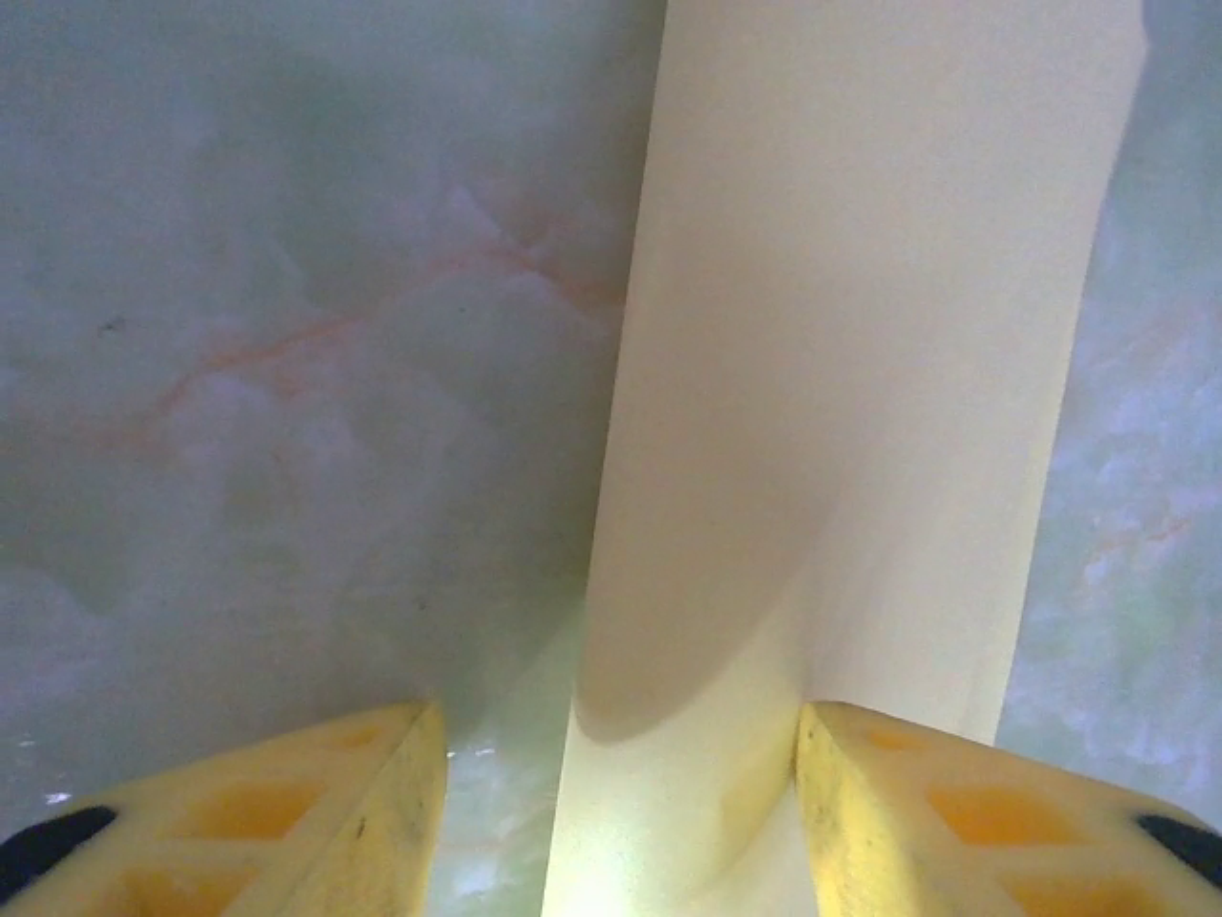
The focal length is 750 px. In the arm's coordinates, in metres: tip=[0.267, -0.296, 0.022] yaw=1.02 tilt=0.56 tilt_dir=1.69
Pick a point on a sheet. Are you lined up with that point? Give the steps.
Sheet: pixel (858, 344)
Going straight down, the gripper lands at: (597, 670)
Gap right in the picture ~ 0.040 m
Gap up in the picture ~ 0.043 m
Picture right, in the arm's axes = (cos(yaw), sin(yaw)) = (cos(1.02), sin(1.02)) = (0.523, 0.852)
Picture up, in the arm's axes = (-sin(yaw), cos(yaw)) = (-0.852, 0.523)
Move = gap right * picture right + gap up * picture up = 0.040 * (0.523, 0.852) + 0.043 * (-0.852, 0.523) = (-0.016, 0.057) m
Target = tip + move = (0.267, -0.296) + (-0.016, 0.057) = (0.251, -0.239) m
Length of the move = sqrt((-0.016)**2 + 0.057**2) = 0.059 m
Lined up (within 0.02 m)? 0.059 >= 0.02, so no
